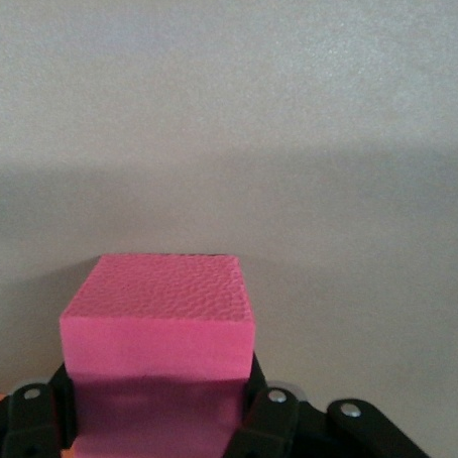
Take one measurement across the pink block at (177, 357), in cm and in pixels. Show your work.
Physical span ≈ 5.8 cm
Endpoints: (64, 357), (251, 357)
Span in the image = 251 - 64 = 187 px
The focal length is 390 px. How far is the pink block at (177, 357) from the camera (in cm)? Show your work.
Distance from the camera = focal length * physical span / span in the image = 390 * 5.8 / 187 = 12.1 cm
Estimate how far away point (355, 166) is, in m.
0.168
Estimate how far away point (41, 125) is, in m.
0.158
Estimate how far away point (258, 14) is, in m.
0.152
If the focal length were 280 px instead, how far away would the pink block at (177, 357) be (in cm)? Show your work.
Distance from the camera = focal length * physical span / span in the image = 280 * 5.8 / 187 = 8.7 cm
